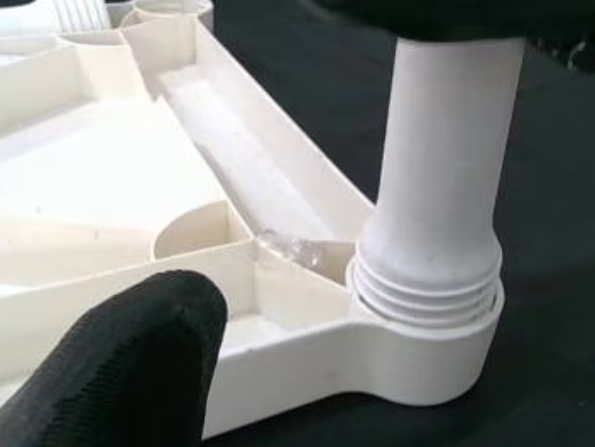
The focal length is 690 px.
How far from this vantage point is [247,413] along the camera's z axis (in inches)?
9.09

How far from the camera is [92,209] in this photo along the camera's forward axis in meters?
0.321

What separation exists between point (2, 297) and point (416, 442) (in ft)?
0.473

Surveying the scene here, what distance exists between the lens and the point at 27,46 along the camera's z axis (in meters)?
0.412

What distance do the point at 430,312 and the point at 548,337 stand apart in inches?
2.63

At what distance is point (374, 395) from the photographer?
0.244 meters

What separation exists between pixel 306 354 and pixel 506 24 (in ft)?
0.420

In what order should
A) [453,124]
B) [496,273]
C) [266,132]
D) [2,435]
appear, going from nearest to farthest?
[2,435]
[453,124]
[496,273]
[266,132]

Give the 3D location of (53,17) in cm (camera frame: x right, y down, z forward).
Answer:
(-14.0, -12.0, 42.1)

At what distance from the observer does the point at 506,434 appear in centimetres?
22.7

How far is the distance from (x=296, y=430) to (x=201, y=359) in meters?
0.151

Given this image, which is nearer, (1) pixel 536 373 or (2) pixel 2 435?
(2) pixel 2 435

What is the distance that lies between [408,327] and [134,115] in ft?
0.733

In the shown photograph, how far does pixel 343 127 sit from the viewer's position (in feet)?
1.308

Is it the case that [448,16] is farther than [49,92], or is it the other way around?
[49,92]

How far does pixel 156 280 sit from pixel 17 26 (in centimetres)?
37.3

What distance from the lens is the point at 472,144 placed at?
0.196m

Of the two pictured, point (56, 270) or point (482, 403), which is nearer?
point (482, 403)

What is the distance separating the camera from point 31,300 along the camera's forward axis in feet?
0.794

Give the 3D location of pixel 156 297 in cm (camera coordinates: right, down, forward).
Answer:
(-1.7, 0.9, 8.9)

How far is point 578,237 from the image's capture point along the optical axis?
12.48 inches

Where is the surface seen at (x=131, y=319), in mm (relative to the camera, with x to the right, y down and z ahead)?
(-19, 11, 82)

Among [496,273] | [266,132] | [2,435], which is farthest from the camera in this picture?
[266,132]
